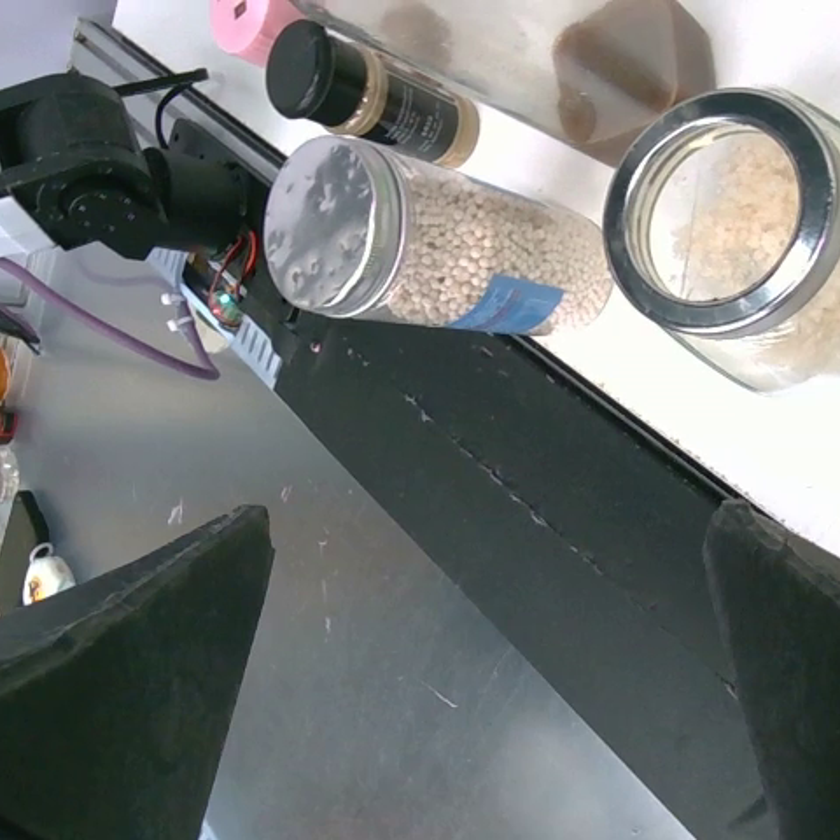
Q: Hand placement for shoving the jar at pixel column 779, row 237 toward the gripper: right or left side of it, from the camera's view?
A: right
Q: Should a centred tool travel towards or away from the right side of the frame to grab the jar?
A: towards
